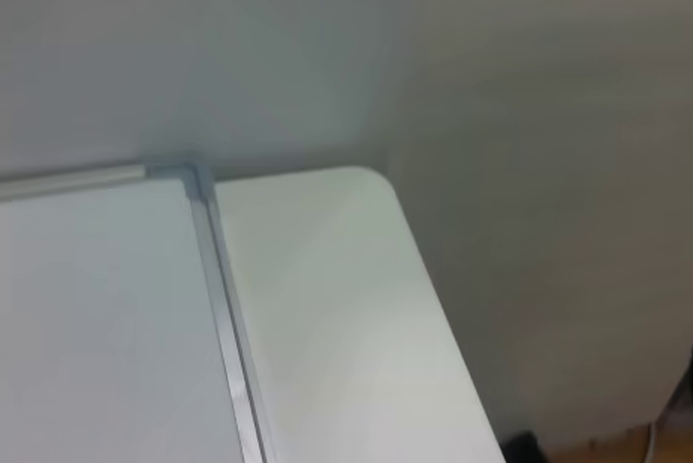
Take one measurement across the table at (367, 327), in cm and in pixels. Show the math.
Real size ≈ 13.1 cm
Edge pixels: (253, 355), (443, 310)
Apparent size = sqrt((443 - 253)^2 + (355 - 310)^2) = 195 px
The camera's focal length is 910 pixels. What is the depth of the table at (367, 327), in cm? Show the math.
Depth = focal length * real size / apparent size = 910 * 13.1 / 195 = 61.1 cm
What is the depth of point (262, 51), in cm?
61.9
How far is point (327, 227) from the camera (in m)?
0.66
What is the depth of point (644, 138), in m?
0.83
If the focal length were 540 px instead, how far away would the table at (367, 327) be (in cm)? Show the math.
Depth = focal length * real size / apparent size = 540 * 13.1 / 195 = 36.3 cm
